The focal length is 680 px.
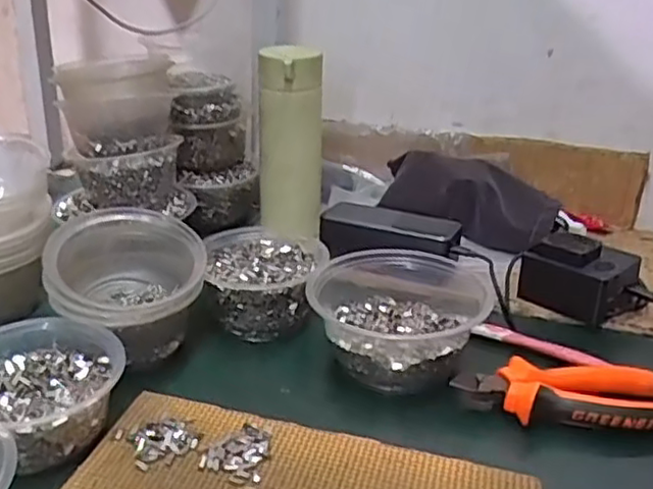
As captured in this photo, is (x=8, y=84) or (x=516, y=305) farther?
(x=8, y=84)

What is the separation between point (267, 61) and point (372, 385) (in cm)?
32.5

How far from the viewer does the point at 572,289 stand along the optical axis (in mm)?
578

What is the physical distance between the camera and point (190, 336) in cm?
55.3

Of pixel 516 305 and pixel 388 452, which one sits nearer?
pixel 388 452

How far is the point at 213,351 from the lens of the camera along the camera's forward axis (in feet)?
1.81

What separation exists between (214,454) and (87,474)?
0.08 m

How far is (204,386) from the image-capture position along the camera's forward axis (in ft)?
1.74

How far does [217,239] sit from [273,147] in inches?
5.05

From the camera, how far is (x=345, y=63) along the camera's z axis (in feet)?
2.92

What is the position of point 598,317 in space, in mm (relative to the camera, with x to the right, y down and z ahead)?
(220, 59, 567)

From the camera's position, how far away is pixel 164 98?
25.30 inches

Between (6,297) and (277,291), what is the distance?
9.41 inches

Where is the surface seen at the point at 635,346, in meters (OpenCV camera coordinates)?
(0.251, 0.084, 0.571)

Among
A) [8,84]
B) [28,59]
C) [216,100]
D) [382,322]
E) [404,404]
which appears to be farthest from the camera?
[8,84]

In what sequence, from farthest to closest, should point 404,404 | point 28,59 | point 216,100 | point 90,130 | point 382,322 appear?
point 28,59
point 216,100
point 90,130
point 382,322
point 404,404

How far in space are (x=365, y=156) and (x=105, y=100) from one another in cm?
33.8

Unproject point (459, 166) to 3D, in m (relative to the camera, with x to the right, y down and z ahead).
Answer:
(0.140, -0.082, 0.726)

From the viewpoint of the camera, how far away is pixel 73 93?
61.1 cm

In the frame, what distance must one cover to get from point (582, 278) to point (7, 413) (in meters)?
0.44

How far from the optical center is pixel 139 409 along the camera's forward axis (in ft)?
1.51

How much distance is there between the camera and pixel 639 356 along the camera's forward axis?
1.884 ft

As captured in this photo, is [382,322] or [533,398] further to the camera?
[382,322]
